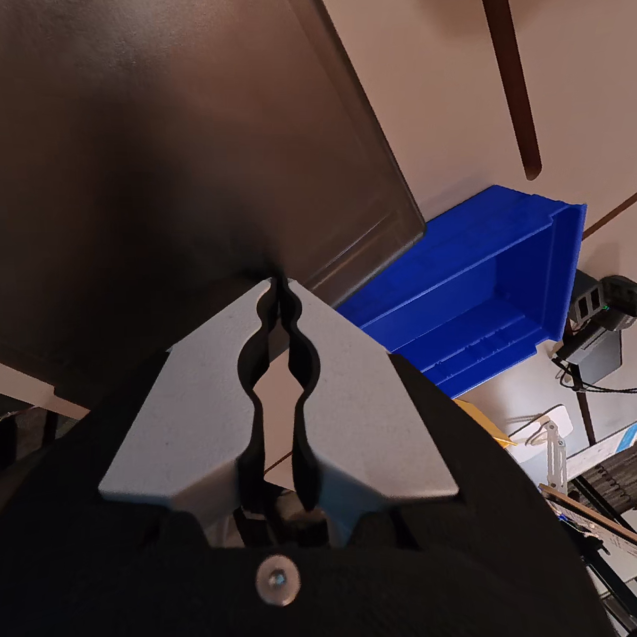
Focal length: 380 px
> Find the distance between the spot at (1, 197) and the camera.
Roughly 3.9 in
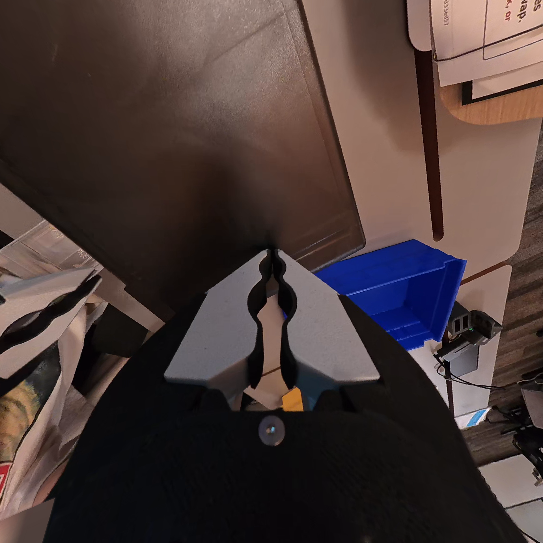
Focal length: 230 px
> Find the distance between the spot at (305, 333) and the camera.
Roughly 3.1 in
